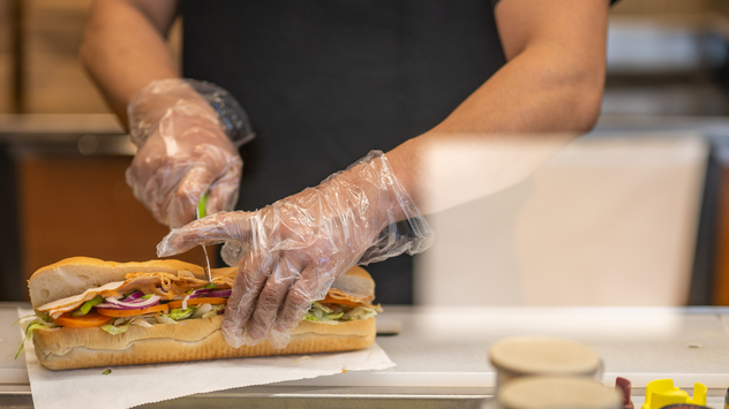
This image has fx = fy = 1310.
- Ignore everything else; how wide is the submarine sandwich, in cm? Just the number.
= 8.5
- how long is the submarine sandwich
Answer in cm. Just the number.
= 28.5
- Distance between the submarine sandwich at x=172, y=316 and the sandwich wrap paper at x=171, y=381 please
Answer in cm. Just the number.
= 7.1
